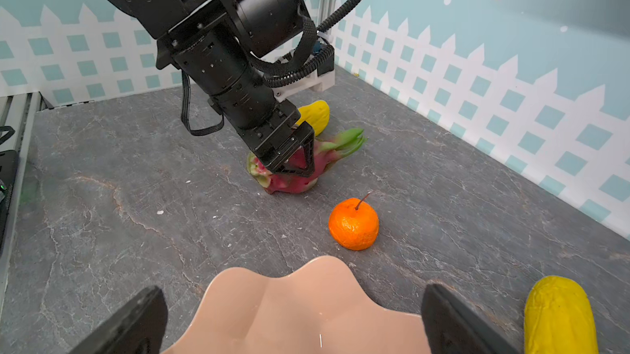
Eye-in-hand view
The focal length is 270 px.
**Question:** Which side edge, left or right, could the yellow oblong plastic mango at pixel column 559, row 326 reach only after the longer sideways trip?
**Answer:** left

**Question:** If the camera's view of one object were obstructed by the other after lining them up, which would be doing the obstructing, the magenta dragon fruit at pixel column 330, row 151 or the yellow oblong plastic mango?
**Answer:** the yellow oblong plastic mango

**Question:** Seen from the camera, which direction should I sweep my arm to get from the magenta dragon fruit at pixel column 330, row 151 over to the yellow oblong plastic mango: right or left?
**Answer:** right

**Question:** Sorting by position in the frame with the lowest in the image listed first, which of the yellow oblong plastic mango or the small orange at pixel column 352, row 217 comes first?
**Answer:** the yellow oblong plastic mango

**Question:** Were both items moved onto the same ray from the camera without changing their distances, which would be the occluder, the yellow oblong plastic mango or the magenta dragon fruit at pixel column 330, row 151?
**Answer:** the yellow oblong plastic mango

